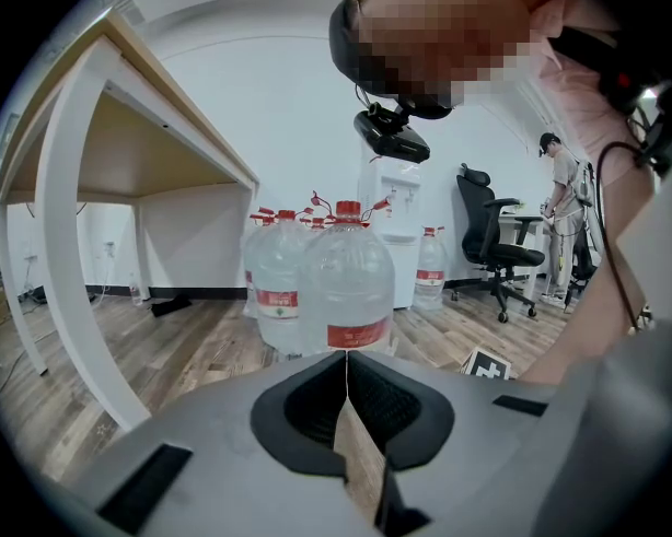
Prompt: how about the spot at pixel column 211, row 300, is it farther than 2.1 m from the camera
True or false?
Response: false

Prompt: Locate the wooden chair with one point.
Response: This photo doesn't show any wooden chair.

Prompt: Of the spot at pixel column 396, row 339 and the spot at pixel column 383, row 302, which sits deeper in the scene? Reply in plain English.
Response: The spot at pixel column 396, row 339.

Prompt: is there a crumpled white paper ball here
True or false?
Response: false

